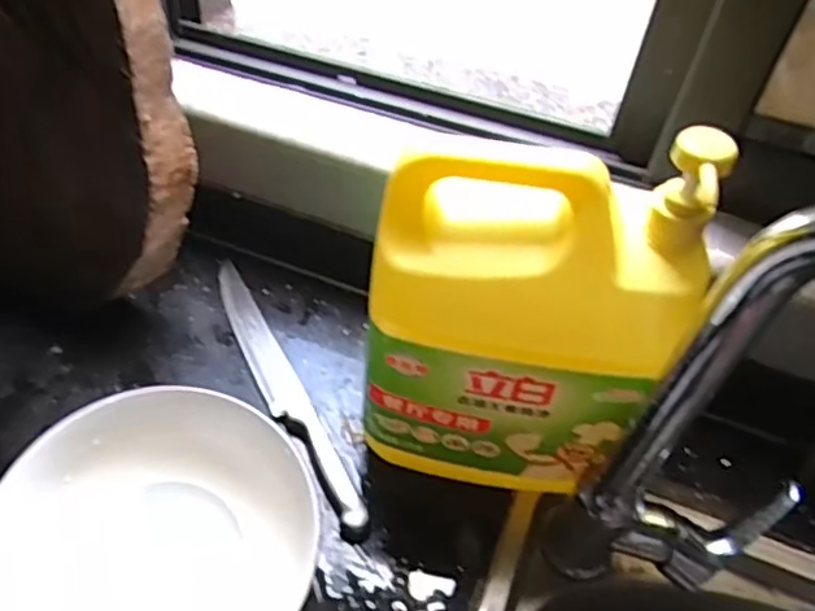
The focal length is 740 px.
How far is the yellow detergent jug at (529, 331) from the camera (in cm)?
46.0
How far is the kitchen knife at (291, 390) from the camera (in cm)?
61.5
